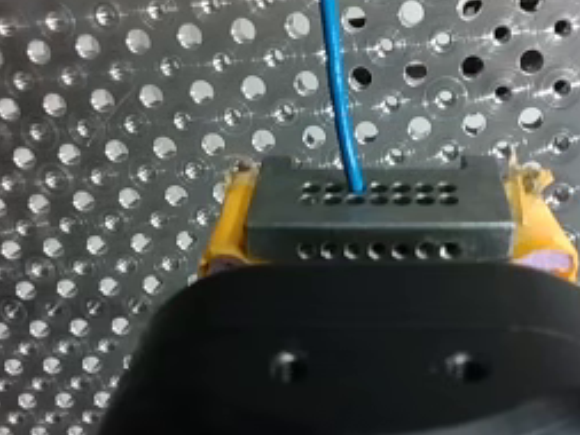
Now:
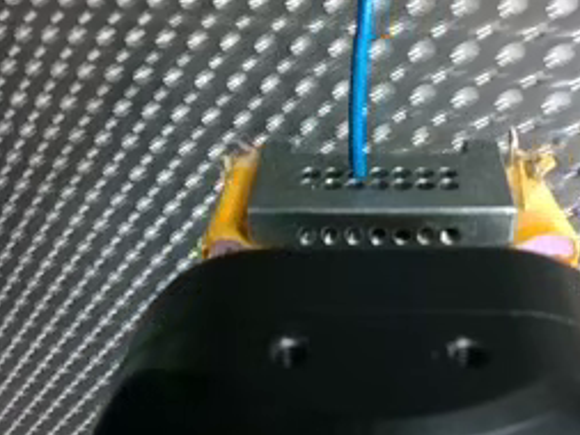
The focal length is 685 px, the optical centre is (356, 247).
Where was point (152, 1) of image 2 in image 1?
out of view
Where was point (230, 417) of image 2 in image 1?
on the gripper
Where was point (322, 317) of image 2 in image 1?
on the gripper
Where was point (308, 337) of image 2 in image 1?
on the gripper
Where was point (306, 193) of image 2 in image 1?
moved
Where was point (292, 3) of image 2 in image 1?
out of view
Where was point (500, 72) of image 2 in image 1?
out of view
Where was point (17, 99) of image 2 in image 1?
out of view
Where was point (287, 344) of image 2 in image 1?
on the gripper
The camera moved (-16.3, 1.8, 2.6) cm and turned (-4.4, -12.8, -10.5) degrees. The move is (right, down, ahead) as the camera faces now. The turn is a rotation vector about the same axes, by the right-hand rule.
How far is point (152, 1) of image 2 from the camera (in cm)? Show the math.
Same point in image 1: out of view, so can't triangulate
Depth ≈ 35.4 cm
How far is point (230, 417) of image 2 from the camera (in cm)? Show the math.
Same point in image 1: it moves with the camera, so can't triangulate
Depth ≈ 7.2 cm
